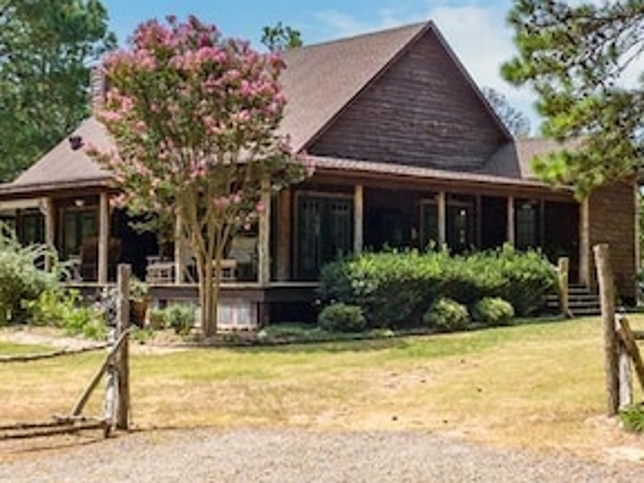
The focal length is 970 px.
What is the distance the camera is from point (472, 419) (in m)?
9.38

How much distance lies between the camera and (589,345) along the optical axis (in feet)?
48.5

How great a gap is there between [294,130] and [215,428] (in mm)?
12461

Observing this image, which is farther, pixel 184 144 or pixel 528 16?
pixel 184 144

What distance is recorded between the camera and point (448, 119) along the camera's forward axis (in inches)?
936

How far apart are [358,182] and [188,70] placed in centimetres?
495

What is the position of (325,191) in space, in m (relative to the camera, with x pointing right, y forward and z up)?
(0.09, 20.35, 1.06)

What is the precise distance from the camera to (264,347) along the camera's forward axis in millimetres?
15976

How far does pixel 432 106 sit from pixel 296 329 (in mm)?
8106

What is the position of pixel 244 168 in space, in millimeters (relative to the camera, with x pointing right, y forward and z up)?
(-1286, 16624, 1241)

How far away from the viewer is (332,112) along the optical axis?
20932 mm

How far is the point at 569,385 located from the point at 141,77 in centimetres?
841

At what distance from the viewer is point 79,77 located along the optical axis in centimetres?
4239

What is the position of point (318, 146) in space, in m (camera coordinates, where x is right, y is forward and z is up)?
(-0.06, 20.62, 2.02)

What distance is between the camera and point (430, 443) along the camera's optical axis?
8.20m

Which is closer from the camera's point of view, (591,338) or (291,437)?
(291,437)

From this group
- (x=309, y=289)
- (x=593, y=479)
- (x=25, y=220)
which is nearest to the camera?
(x=593, y=479)

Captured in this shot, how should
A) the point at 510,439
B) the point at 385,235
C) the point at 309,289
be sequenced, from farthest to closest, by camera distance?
the point at 385,235 → the point at 309,289 → the point at 510,439

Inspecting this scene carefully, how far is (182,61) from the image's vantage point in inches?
606

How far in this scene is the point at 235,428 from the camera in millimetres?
9186

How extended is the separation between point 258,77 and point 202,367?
5067 mm

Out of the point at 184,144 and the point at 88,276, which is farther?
the point at 88,276

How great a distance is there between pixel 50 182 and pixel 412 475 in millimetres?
17472
